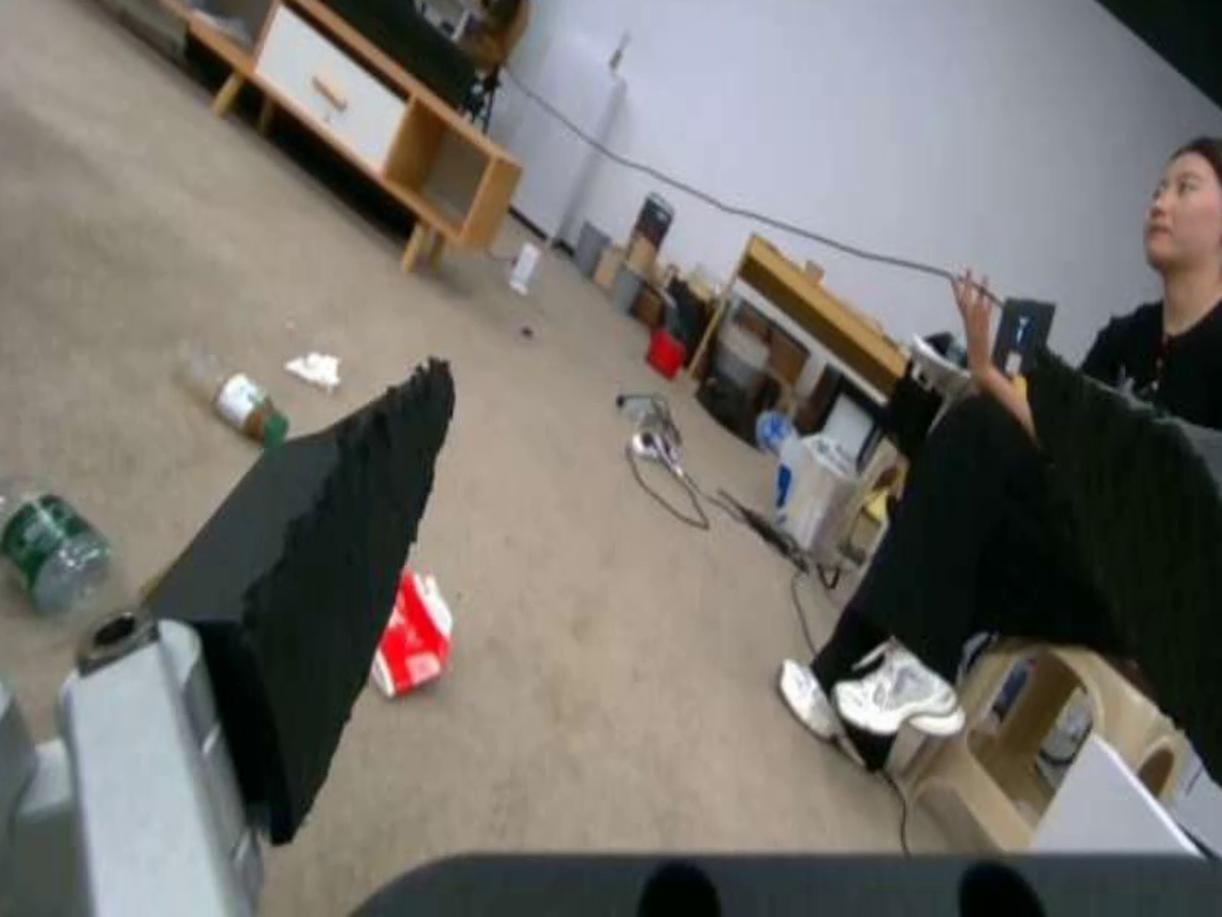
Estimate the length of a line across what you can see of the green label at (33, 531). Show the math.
True size ~ 4.4 cm
Edges: (16, 512), (53, 552)
Size in pixels = sqrt((53 - 16)**2 + (552 - 512)**2) = 54 px
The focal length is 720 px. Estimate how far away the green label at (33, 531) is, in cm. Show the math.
Depth = focal length * true size / size in pixels = 720 * 4.4 / 54 = 58.7 cm
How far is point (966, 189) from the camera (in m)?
5.083
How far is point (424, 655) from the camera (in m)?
0.850
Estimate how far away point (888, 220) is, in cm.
510.4
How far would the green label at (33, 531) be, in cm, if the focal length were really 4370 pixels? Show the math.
Depth = focal length * true size / size in pixels = 4370 * 4.4 / 54 = 356.1 cm
